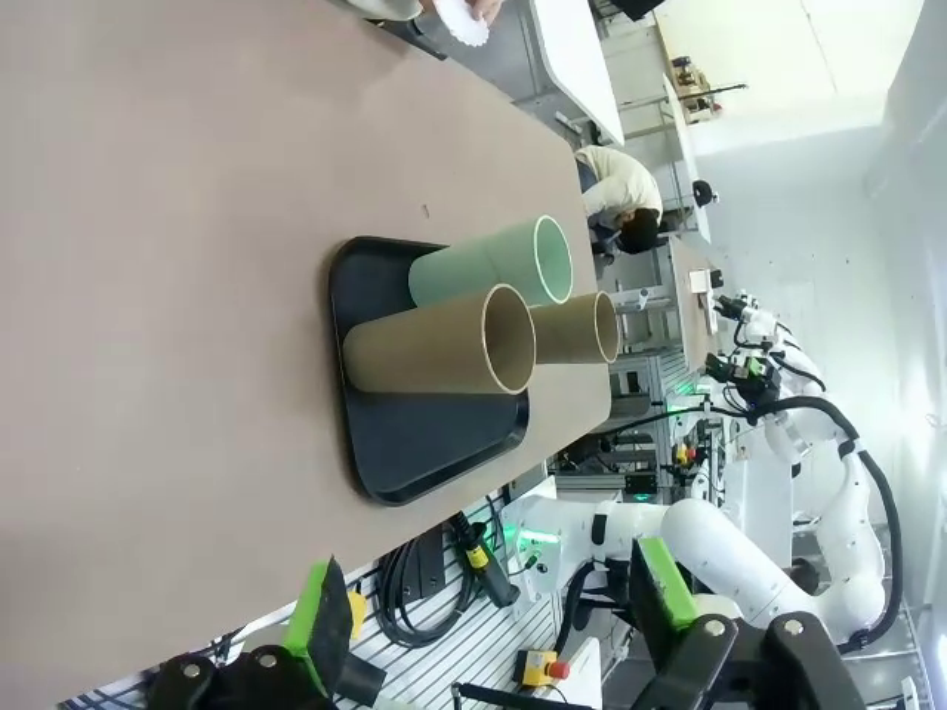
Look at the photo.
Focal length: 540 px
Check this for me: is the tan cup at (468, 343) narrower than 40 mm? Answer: No.
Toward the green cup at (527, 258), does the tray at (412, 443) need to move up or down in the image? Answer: Up.
